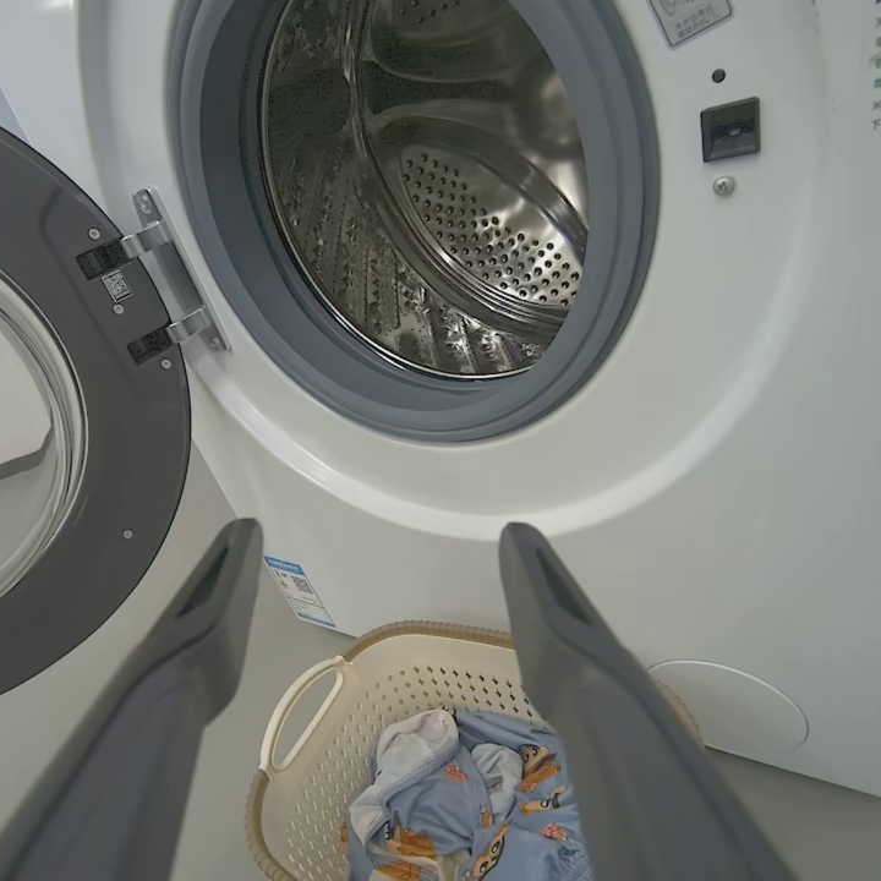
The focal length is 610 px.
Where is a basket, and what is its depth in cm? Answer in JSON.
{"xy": [362, 685], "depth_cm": 50.8}
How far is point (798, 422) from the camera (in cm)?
27.3
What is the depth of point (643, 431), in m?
0.341
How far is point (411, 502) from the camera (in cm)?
49.2
